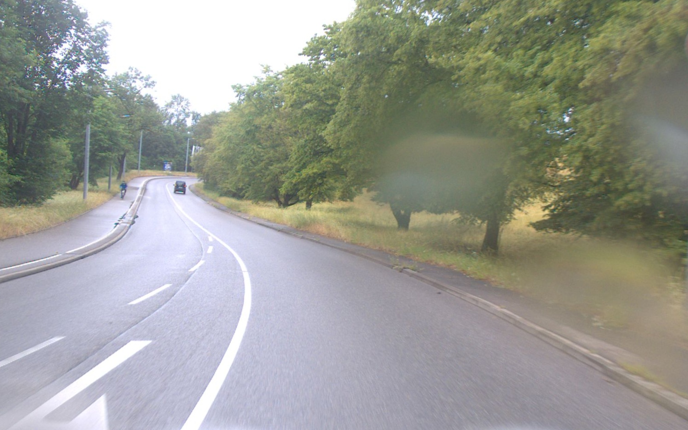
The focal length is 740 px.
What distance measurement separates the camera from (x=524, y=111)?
13868mm

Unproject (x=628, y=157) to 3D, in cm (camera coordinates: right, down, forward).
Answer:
(496, -96, 1282)

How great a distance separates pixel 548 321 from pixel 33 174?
4104 cm

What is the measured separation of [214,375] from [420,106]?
1870 centimetres

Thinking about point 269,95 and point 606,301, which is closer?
point 606,301

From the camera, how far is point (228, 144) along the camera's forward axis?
68.9 metres

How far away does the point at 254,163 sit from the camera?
70716 mm

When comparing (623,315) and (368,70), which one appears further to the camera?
(368,70)

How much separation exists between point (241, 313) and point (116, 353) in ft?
10.7

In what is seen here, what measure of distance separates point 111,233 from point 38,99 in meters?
15.1

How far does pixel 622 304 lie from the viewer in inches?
396

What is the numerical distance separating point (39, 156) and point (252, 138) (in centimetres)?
2548

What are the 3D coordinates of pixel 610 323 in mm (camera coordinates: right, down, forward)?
(3589, 1393, 9886)

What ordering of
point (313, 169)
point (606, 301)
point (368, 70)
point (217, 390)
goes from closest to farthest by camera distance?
point (217, 390), point (606, 301), point (368, 70), point (313, 169)

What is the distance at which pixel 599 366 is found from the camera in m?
7.40

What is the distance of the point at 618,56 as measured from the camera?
12340 mm

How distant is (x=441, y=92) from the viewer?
22.9m

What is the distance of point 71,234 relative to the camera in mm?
28851

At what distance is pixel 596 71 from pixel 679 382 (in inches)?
284

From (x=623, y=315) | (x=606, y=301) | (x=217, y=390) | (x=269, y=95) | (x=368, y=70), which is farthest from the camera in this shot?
(x=269, y=95)

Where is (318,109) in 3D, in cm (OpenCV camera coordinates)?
(-136, -527, 3903)

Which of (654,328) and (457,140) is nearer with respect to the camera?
(654,328)

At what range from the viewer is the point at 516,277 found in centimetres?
1469
